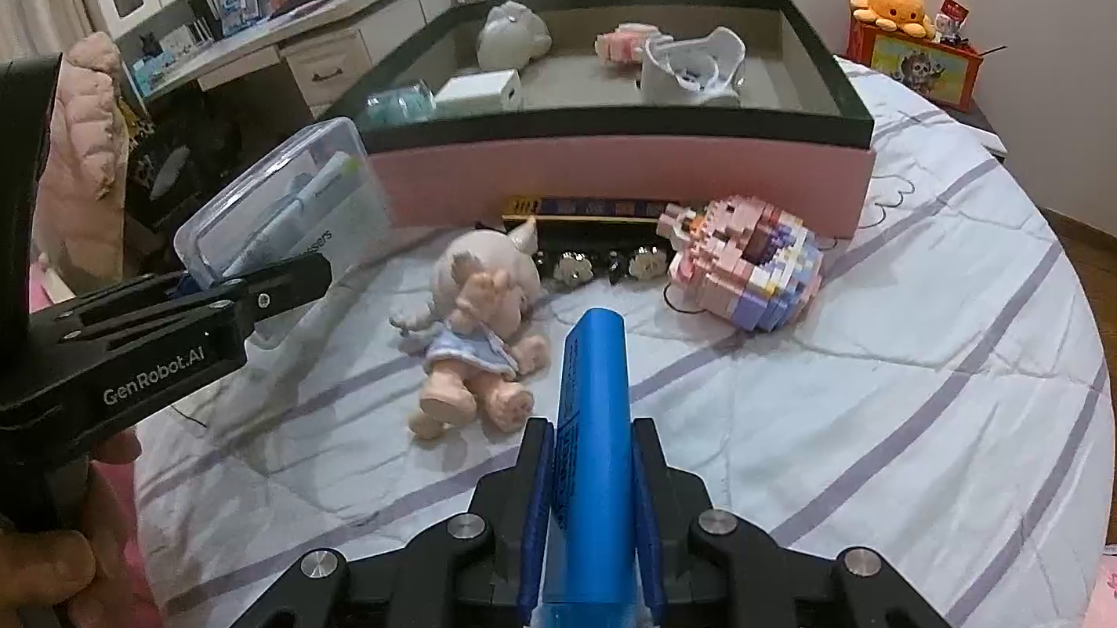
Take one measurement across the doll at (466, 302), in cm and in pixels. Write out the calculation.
Physical span ≈ 6.1 cm
Edge pixels: (459, 237), (479, 409)
Apparent span = √((479 - 459)² + (409 - 237)²) = 173 px
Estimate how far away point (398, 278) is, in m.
0.21
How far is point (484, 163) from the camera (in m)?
0.20
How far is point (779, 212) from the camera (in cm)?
17.6
